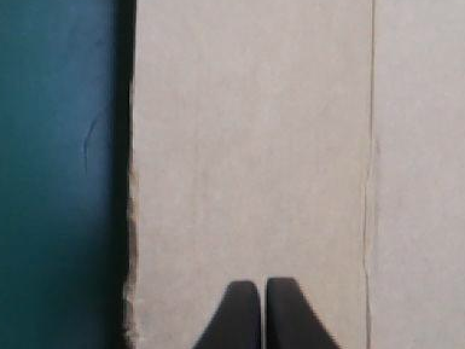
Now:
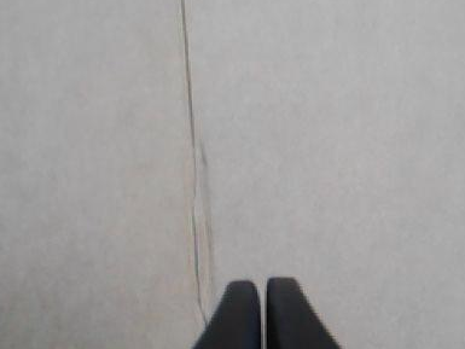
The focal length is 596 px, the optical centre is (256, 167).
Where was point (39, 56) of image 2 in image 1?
[268, 60]
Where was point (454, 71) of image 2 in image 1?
out of view
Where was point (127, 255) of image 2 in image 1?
[316, 216]
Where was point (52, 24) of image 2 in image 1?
[279, 37]
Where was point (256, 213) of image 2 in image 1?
[417, 197]
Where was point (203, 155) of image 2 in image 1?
[379, 145]
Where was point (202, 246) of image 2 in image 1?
[371, 218]
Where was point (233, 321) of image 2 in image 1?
on the gripper
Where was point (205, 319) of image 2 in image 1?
[369, 276]
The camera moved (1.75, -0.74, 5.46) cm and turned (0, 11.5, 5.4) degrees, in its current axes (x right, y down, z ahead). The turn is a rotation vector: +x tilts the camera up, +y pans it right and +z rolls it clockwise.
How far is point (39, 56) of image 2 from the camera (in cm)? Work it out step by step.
Same point in image 1: (268, 60)
Lens distortion: small
Without the rotation = (268, 60) rotated by (0, -11.5, -5.4) degrees = (137, 63)
Shift in x = 137 − 39 = 98 px
Pixels from centre = 137 − 256 = -119 px
Depth = (focal length × move right − pixels from centre × move ahead) ÷ shift = (596 × 1.75 − (-119) × 5.46) ÷ 98 = (1043 − (-649.74)) ÷ 98 = 1692.74 ÷ 98 = 17.3 cm
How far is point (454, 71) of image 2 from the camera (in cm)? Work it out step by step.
Same point in image 1: out of view, so can't triangulate
Depth by eye ≈ 26.4 cm
